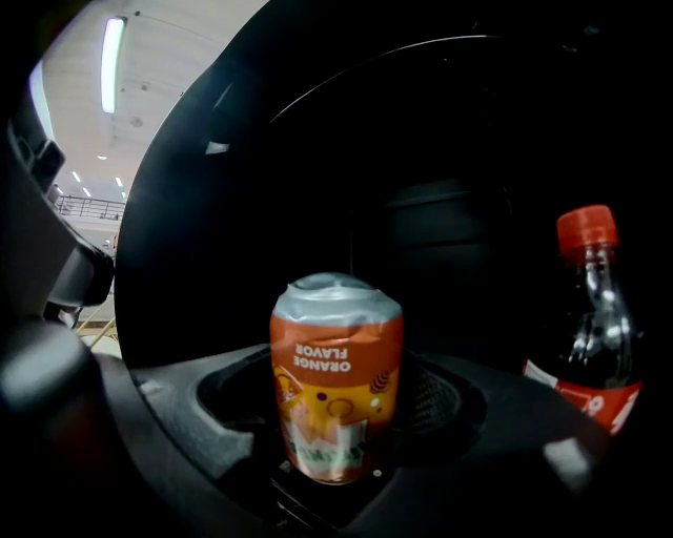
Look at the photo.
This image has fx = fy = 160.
Question: Estimate how far the orange can seen at (x=337, y=347) lies from point (x=434, y=234) in the physical scene. No need to be exact.
Answer: 257 millimetres

Question: Verify: point (x=453, y=255) has smaller depth from the camera than the orange can seen at (x=337, y=347). (Y/N)
Answer: N

Question: Give me the depth of point (x=472, y=248). No need to be exact.
Answer: 201 millimetres

